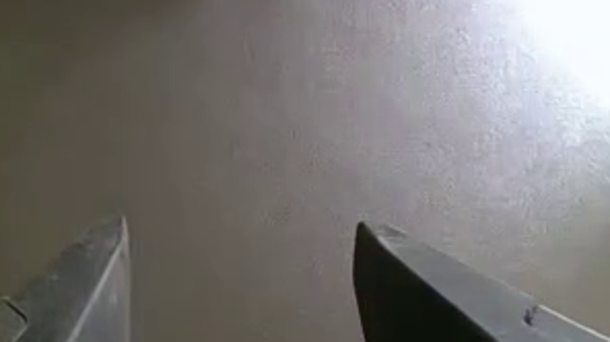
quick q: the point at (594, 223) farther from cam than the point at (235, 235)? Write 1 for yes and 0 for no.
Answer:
1
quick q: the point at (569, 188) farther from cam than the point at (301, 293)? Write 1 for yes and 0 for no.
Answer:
1
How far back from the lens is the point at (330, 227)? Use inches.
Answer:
9.9
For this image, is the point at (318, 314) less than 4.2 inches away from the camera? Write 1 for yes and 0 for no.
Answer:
0
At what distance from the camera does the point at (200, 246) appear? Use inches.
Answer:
9.0
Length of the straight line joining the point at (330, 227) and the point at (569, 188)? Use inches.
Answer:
4.6
